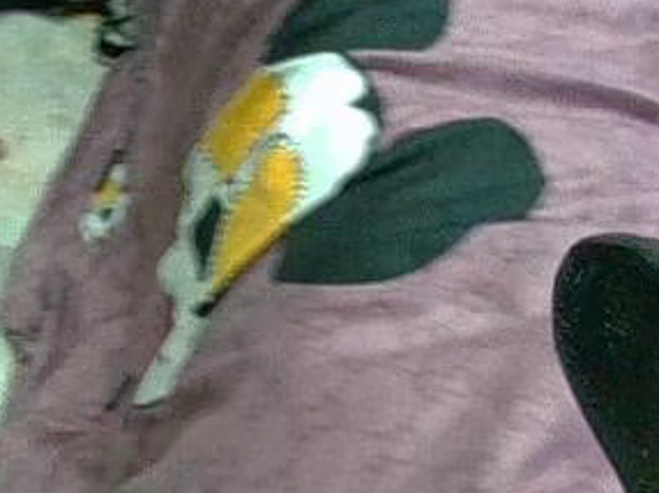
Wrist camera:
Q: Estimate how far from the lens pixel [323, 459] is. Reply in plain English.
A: The z-distance from the camera to pixel [323, 459] is 239 mm.
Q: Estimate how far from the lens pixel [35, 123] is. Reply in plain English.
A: The z-distance from the camera to pixel [35, 123] is 983 mm.
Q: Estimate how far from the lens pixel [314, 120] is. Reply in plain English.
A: The z-distance from the camera to pixel [314, 120] is 394 mm.
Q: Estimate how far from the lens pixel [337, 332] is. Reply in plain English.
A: The z-distance from the camera to pixel [337, 332] is 277 mm.
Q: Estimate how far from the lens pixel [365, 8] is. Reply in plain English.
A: The z-distance from the camera to pixel [365, 8] is 435 mm.
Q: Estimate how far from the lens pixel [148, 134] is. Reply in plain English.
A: The z-distance from the camera to pixel [148, 134] is 773 mm.
